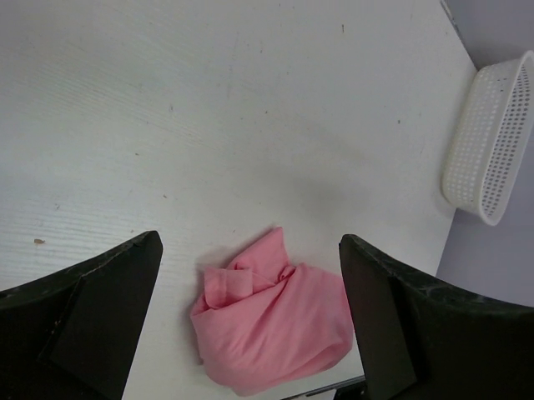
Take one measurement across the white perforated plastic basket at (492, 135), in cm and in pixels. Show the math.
True size ≈ 31.0 cm
Edges: (467, 210), (516, 59)
Size in pixels = √((516 − 467)² + (210 − 59)²) = 159 px
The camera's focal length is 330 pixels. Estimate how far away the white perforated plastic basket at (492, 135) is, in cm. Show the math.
Distance = focal length × true size / size in pixels = 330 × 31.0 / 159 = 64.3 cm
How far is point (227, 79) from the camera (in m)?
0.32
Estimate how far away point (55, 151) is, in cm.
24.5
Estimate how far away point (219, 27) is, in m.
0.31
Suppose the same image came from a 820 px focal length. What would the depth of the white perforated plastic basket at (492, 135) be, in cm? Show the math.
Distance = focal length × true size / size in pixels = 820 × 31.0 / 159 = 159.9 cm
